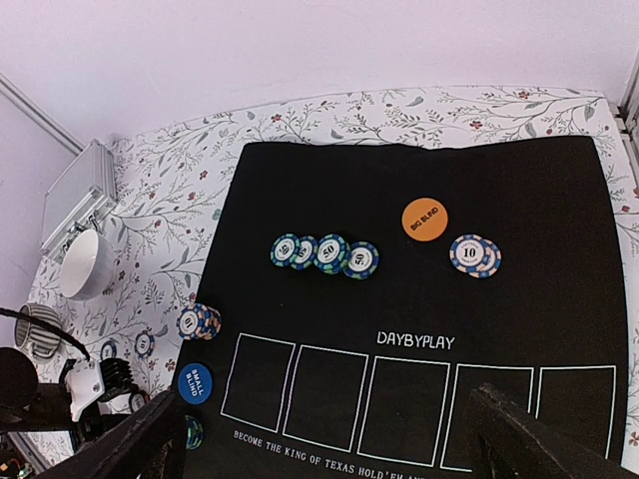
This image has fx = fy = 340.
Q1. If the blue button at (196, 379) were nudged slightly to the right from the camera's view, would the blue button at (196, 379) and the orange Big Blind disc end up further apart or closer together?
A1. Closer together.

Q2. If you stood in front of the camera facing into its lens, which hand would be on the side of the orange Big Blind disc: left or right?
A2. Left.

